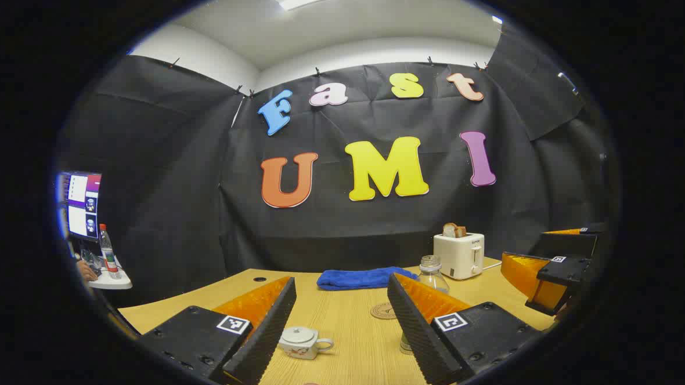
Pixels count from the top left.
What is the distance between the camera and point (323,104)?
(1) 0.941m
(2) 0.557m
1

From where this photo was taken, how far away is point (258,246)?
(1) 0.411m
(2) 0.818m
(3) 1.628m
(4) 0.206m
2

Work out which of point (462,235) and point (412,126) is closer to the camera.
(1) point (462,235)
(2) point (412,126)
1

Distance to point (294,210) exceeds distance to point (317,305) by how much?
(1) 0.712m
(2) 0.410m
2

Depth to point (454,105), please.
(1) 3.332m
(2) 0.335m
(3) 0.720m
(4) 1.549m
3

